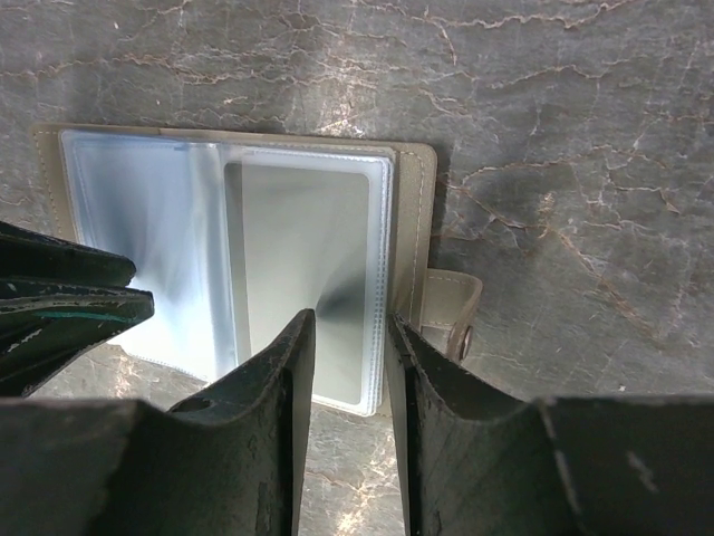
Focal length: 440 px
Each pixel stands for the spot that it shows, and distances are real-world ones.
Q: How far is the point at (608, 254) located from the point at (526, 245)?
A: 24 mm
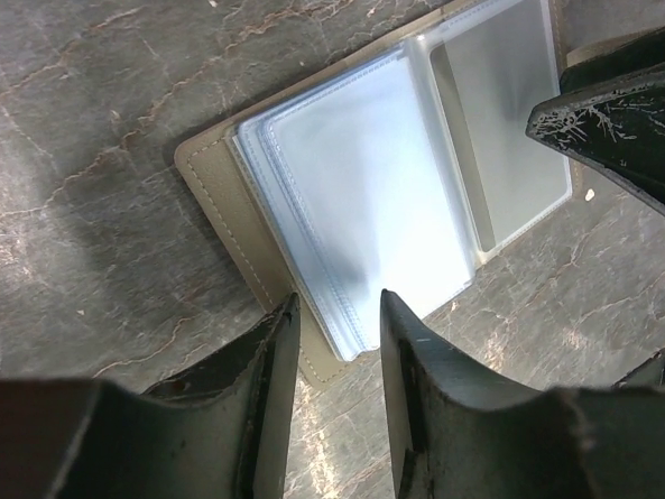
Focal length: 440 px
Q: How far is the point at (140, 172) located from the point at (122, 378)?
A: 63 mm
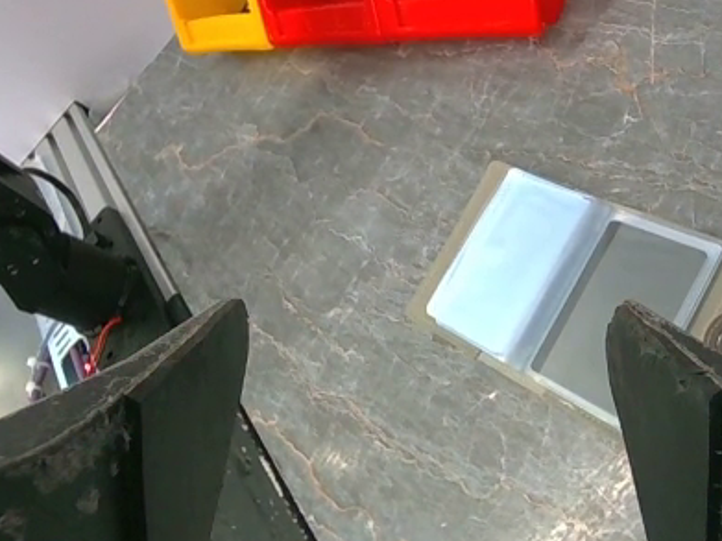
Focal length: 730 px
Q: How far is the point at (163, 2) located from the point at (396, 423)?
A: 585 mm
